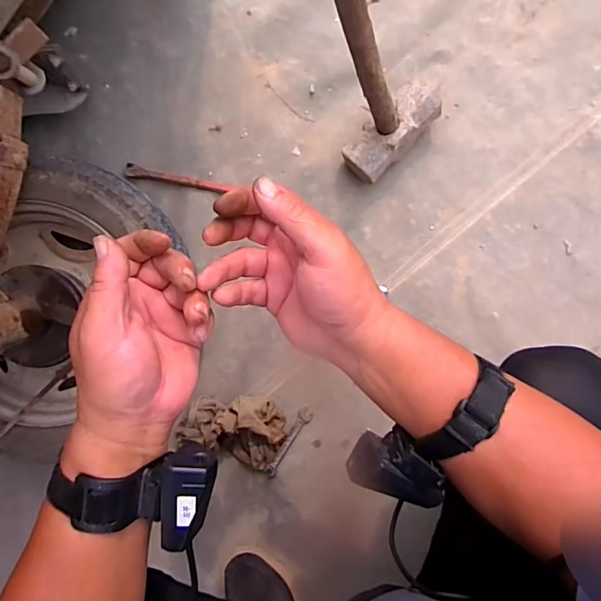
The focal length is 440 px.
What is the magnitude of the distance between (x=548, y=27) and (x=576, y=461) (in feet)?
2.257

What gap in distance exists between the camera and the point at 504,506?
281 millimetres

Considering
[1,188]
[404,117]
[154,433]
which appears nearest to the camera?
[154,433]

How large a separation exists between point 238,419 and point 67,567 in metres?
0.366

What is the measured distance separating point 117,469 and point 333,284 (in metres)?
0.185

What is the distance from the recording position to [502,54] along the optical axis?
0.679 m

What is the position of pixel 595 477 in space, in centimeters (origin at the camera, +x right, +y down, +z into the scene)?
(17.5, 10.5, 26.2)

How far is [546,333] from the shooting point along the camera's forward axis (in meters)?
0.672

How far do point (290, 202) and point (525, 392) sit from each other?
7.76 inches

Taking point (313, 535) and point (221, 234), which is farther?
point (313, 535)

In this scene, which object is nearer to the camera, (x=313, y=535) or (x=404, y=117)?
(x=404, y=117)

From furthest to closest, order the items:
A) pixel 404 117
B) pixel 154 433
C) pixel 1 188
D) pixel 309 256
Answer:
pixel 404 117, pixel 1 188, pixel 154 433, pixel 309 256

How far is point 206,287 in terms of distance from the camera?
0.299 metres

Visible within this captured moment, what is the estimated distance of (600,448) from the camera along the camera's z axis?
273 mm

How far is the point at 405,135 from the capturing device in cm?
62.4

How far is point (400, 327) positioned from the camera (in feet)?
0.947

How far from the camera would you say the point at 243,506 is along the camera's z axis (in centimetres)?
69.5

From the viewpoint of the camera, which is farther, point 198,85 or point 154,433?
point 198,85

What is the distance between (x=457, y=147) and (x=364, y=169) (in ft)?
0.528

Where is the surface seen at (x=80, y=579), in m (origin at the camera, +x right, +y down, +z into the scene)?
(-0.139, 0.177, 0.279)

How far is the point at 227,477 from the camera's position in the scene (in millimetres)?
694

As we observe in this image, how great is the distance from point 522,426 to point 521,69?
0.622 meters

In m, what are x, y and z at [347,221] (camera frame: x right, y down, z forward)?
(0.072, -0.122, 0.685)
